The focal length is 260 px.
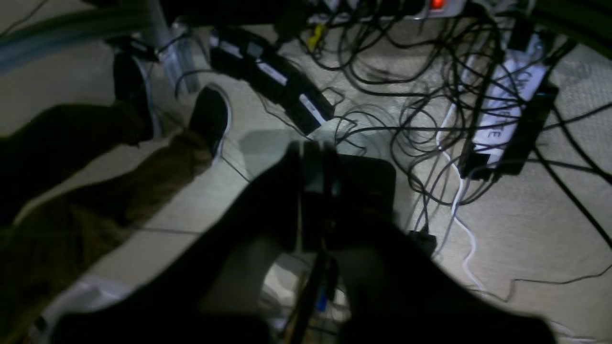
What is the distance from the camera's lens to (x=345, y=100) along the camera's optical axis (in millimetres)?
390

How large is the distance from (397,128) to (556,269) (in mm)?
368

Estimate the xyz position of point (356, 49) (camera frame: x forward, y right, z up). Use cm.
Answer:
(34.9, 6.2, 16.9)

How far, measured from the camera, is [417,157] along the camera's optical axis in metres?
0.393

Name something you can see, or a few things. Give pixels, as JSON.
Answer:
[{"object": "power strip", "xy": [502, 114]}]

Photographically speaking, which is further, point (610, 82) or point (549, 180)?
point (549, 180)

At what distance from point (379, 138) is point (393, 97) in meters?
0.065

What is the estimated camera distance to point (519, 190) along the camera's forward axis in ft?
1.287

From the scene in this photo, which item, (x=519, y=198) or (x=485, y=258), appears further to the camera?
(x=485, y=258)

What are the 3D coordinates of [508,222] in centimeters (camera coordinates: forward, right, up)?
(42.2, 32.5, -7.9)

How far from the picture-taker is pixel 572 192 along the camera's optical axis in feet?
1.203

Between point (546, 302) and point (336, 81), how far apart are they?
546 mm

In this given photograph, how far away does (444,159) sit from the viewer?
38.5 cm

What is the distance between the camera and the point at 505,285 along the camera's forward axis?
48.0cm

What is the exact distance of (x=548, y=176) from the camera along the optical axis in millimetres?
369

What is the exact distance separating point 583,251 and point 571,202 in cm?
9.7

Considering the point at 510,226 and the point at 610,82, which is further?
the point at 510,226

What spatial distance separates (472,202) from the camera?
0.422 meters
